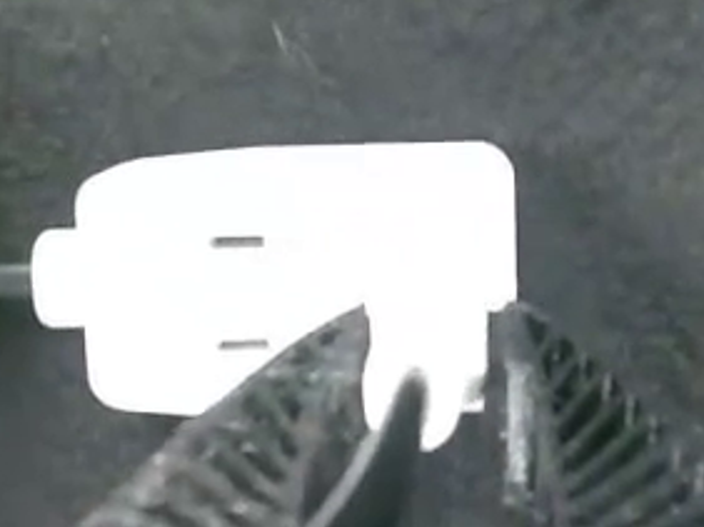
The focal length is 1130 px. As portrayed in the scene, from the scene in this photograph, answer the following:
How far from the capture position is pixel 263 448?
108mm

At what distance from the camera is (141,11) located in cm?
14.4

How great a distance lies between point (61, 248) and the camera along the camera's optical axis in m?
0.140

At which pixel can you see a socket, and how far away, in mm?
[288, 268], 136 mm

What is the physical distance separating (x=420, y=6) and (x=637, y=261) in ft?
0.137

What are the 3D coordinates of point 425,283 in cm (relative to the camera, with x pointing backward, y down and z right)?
(-13.5, 0.2, 0.9)

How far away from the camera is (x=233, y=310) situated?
0.452ft

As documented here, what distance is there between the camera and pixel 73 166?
0.489 feet

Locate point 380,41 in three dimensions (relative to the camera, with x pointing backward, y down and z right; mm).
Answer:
(-139, -27, 3)

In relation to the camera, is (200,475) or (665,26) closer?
(200,475)

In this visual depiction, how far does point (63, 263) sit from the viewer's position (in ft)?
0.458

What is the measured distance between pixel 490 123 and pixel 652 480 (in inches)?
2.09

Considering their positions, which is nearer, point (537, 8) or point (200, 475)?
point (200, 475)

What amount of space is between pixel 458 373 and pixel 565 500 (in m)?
0.034

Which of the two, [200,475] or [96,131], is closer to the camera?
[200,475]

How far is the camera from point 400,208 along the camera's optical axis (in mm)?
134

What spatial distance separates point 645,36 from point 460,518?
2.62 inches

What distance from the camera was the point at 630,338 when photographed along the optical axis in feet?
0.464
